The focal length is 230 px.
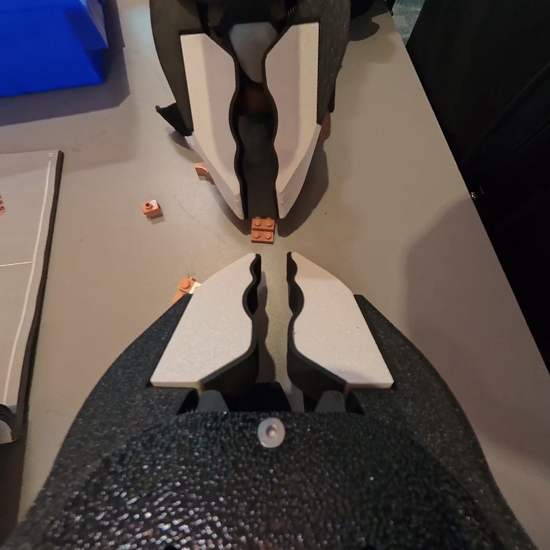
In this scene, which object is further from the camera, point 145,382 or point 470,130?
point 470,130

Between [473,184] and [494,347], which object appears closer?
[494,347]

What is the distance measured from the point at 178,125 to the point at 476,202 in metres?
0.250

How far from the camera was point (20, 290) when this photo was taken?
0.146 m

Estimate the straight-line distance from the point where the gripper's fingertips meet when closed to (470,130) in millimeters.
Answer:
202

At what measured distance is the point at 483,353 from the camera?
150 millimetres

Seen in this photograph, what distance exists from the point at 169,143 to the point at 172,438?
0.699 feet

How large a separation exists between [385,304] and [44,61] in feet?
1.047

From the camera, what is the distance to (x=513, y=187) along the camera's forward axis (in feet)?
0.540

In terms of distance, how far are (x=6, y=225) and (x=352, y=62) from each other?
32.8cm

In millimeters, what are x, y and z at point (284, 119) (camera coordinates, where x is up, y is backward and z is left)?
(84, -124, -5)

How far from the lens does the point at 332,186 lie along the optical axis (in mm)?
186

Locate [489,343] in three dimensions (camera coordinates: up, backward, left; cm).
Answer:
(-4.5, -15.3, -14.2)

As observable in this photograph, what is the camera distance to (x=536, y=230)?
155mm

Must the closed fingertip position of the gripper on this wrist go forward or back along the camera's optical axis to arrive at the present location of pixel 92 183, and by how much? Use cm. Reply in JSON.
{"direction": "forward", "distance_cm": 3.4}

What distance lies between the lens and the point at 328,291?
0.096m

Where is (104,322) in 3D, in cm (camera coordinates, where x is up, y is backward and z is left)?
(-3.0, -14.6, 10.8)

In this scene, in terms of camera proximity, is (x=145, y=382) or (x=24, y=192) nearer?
(x=145, y=382)

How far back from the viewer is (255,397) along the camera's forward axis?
0.448 feet

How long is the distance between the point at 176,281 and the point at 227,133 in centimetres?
9.6

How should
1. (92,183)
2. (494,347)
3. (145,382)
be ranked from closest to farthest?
(145,382) → (494,347) → (92,183)

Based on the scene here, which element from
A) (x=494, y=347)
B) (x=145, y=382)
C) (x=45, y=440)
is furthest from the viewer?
(x=494, y=347)

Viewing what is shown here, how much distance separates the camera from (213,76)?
0.119m

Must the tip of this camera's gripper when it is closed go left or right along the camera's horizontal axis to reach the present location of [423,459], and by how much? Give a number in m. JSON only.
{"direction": "right", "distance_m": 0.030}

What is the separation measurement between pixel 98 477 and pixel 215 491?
2.2cm

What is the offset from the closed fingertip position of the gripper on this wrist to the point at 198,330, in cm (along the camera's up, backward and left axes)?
(-2.9, 6.5, 2.5)

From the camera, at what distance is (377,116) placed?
0.695 feet
